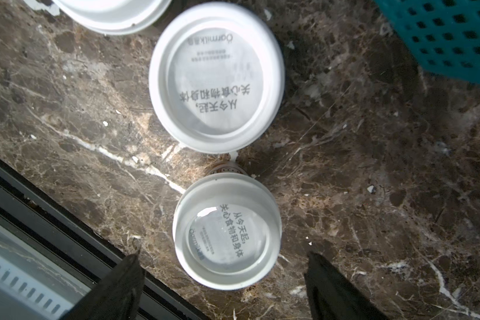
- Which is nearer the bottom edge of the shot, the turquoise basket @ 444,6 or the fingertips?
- the fingertips
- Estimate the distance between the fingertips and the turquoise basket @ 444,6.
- ~17.0 centimetres
